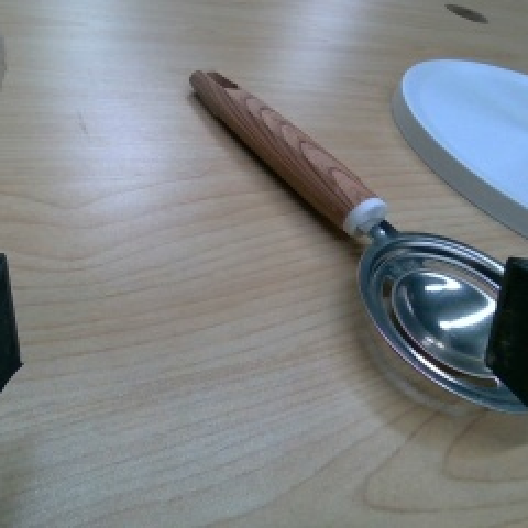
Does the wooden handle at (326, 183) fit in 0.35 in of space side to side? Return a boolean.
false
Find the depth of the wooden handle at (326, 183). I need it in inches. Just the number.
7.2
